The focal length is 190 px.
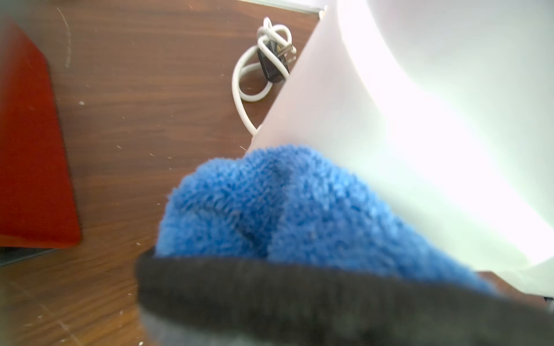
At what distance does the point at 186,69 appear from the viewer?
244mm

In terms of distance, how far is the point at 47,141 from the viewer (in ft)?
0.534

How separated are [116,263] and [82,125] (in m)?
0.126

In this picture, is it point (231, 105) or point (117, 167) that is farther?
point (231, 105)

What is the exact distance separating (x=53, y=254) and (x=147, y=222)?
6.4 centimetres

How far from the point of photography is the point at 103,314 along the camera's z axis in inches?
5.95

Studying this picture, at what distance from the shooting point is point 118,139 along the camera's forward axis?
0.630ft

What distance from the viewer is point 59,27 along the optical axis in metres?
0.202

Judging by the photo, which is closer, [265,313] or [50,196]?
[265,313]

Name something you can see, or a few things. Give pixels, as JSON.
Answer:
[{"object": "blue cloth", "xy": [300, 209]}, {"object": "white coffee machine", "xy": [434, 134]}]

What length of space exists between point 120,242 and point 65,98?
0.465ft

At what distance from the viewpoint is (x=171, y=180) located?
19.9 cm

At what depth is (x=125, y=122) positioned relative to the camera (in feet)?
0.653

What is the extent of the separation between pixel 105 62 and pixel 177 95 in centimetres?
7.5

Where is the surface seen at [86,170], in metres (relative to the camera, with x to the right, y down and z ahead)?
(-0.172, -0.012, 0.175)

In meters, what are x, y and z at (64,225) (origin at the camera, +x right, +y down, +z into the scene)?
(-0.168, 0.030, 0.152)

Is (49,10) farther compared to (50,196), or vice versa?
(49,10)

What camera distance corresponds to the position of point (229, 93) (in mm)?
259
